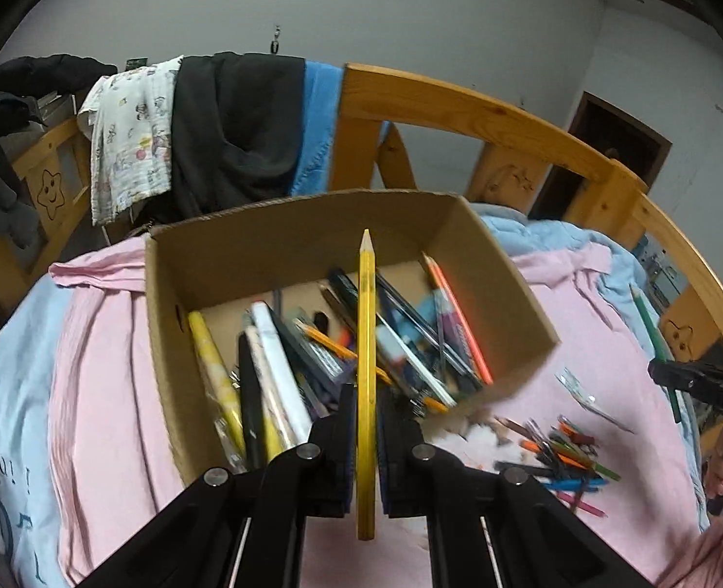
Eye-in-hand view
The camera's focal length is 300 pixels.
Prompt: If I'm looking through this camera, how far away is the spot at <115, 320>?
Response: I'd estimate 23.9 cm.

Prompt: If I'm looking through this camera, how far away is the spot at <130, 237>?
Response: I'd estimate 53.0 cm.

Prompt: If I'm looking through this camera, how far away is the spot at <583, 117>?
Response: I'd estimate 171.3 cm.

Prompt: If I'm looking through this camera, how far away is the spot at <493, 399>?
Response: I'd estimate 19.6 cm.

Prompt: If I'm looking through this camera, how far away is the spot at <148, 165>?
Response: I'd estimate 46.8 cm.

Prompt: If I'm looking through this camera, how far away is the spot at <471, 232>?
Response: I'd estimate 28.0 cm.

